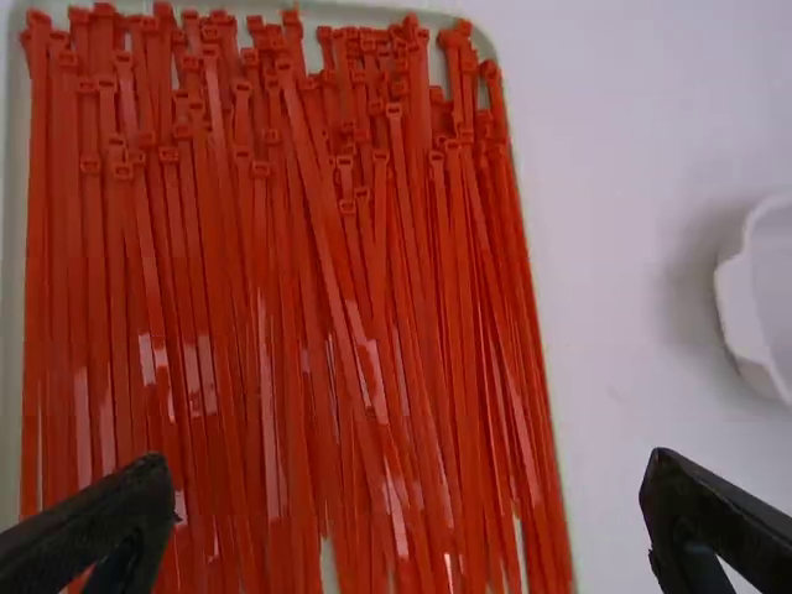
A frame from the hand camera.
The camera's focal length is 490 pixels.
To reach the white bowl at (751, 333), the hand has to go right.
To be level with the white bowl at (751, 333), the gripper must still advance 17 centimeters.
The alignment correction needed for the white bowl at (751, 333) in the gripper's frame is 20 centimeters right and 6 centimeters down.
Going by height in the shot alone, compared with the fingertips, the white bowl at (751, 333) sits higher.
